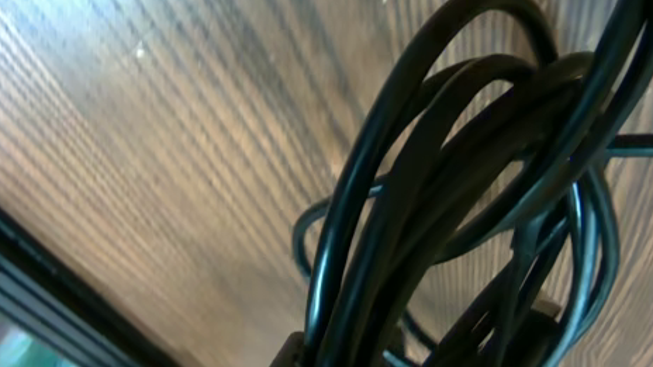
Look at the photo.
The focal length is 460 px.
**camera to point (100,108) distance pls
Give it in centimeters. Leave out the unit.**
17.5

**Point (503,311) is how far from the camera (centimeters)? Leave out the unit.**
13.4

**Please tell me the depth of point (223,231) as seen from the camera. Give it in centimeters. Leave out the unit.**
22.0

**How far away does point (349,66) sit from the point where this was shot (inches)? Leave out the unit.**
5.8

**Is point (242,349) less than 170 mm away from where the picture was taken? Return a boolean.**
false

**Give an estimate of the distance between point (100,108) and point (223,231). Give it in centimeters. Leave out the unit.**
7.7

